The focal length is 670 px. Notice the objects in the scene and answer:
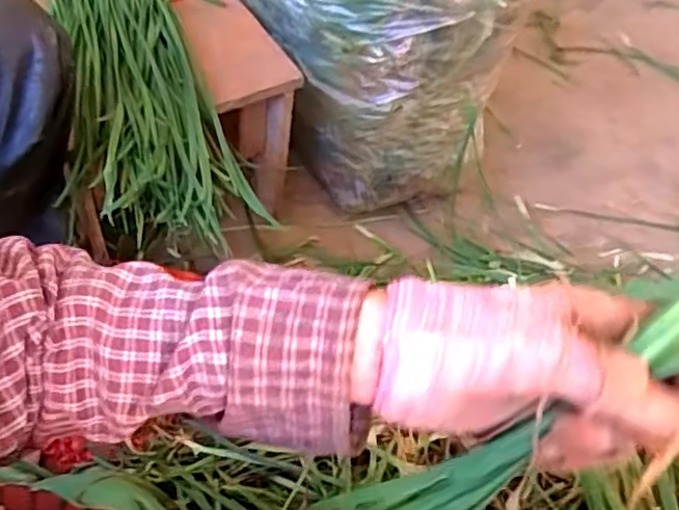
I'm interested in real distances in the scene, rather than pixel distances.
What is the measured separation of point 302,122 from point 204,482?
0.584 meters

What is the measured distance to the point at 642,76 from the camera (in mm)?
1414

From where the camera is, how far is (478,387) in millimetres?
282

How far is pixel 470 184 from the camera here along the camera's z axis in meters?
1.142

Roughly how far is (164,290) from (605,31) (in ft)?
4.649

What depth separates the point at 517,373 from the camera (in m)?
0.276

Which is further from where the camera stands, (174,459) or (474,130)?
(474,130)

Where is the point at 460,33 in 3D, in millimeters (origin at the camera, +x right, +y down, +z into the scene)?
(140, -267, 865)

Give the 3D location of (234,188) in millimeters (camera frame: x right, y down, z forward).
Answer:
(-124, -73, 750)

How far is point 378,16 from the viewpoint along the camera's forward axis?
2.753 ft

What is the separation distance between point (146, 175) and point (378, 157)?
1.202ft

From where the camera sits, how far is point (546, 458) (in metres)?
0.292

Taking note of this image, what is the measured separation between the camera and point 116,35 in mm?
788

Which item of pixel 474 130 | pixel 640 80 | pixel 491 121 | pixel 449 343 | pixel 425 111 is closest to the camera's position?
pixel 449 343

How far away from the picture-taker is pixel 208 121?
2.585 ft

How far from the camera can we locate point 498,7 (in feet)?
2.835

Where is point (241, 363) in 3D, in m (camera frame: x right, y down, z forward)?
(-0.046, 0.050, 0.298)

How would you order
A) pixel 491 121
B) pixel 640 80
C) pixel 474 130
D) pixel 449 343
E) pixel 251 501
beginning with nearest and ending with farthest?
pixel 449 343
pixel 251 501
pixel 474 130
pixel 491 121
pixel 640 80

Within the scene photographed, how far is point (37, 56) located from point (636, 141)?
1066mm

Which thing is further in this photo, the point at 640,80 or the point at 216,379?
the point at 640,80

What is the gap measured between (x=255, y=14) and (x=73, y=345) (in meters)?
0.738

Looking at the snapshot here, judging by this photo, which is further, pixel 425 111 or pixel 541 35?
pixel 541 35

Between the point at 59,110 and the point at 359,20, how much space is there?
40.1 centimetres
